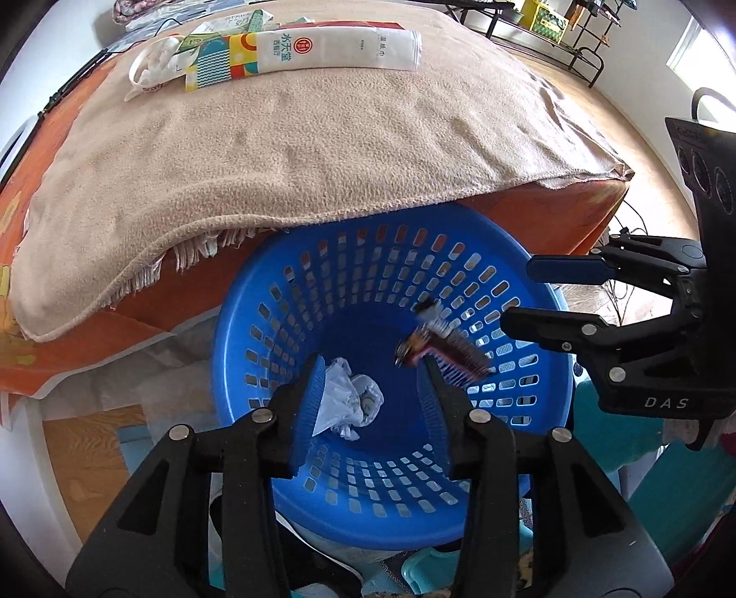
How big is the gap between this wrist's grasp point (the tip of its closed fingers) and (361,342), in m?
0.276

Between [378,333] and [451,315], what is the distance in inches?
4.91

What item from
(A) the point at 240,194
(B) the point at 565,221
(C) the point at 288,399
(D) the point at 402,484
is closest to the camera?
(C) the point at 288,399

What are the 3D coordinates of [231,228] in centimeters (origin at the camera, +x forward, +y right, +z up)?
(11.5, -6.2, 2.8)

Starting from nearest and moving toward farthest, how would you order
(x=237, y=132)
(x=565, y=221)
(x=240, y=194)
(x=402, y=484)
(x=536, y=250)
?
(x=240, y=194) → (x=237, y=132) → (x=402, y=484) → (x=565, y=221) → (x=536, y=250)

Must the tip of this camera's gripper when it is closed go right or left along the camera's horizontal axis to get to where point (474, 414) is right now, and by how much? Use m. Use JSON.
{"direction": "right", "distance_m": 0.032}

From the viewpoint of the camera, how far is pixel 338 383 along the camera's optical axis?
0.317m

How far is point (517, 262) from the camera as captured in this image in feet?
0.674

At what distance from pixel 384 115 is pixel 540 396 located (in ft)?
0.772

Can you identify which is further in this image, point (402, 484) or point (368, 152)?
point (402, 484)

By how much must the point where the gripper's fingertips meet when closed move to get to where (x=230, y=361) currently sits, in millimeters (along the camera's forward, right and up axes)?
(22, -83, -8)

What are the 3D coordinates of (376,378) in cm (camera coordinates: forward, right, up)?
(38.4, 1.1, -12.2)

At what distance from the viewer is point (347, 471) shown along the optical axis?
0.768 ft

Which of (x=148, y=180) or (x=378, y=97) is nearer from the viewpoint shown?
(x=148, y=180)

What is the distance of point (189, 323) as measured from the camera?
256mm

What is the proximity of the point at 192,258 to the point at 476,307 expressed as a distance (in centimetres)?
25.3

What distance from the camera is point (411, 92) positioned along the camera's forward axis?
181mm

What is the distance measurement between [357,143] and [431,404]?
0.452 feet

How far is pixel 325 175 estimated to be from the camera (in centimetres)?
13.2

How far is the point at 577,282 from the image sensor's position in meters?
0.136

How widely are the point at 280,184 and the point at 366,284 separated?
8.19 inches

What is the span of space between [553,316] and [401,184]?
0.330 feet

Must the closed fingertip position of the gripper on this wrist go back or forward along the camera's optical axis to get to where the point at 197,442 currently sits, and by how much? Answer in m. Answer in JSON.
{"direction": "back", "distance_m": 0.065}

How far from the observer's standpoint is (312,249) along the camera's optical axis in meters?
0.217

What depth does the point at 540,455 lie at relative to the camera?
0.061m

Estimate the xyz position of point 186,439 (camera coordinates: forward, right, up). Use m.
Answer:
(0.062, -0.053, -0.043)

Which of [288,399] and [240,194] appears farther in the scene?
[240,194]
